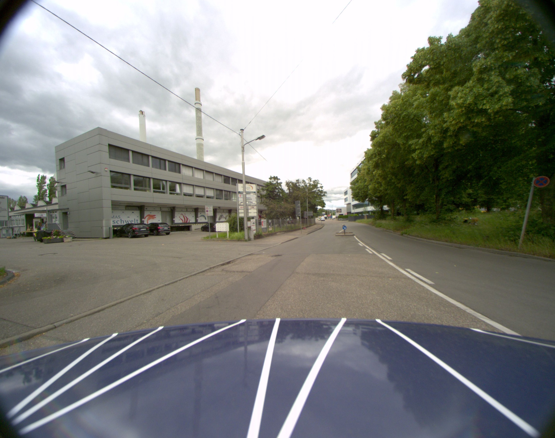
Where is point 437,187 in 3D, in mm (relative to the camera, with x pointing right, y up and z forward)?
(12697, 2672, 15562)

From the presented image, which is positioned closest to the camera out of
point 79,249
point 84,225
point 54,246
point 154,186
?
point 79,249

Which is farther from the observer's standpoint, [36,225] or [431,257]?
[36,225]

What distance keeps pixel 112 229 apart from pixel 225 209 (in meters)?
23.6

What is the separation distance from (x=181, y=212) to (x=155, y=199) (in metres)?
7.09

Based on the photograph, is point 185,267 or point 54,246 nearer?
point 185,267

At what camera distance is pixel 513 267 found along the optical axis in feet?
21.8

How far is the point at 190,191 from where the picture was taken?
32994mm

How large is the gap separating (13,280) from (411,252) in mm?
16454

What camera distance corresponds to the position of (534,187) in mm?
7550

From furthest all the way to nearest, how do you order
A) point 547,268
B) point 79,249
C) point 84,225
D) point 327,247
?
point 84,225
point 79,249
point 327,247
point 547,268

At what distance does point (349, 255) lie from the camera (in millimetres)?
9620

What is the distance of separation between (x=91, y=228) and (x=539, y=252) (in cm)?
3562

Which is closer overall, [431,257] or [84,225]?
[431,257]

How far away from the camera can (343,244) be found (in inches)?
561

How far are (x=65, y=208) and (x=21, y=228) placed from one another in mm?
27370

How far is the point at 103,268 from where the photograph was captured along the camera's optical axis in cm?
840

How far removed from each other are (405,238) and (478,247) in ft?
22.9

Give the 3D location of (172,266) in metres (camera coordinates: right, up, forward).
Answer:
(-4.55, -1.93, 8.34)

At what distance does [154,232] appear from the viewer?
2464cm

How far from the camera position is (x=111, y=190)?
74.5 feet

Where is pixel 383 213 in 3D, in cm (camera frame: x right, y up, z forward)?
(2052, 146, 3811)

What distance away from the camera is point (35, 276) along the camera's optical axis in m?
7.48
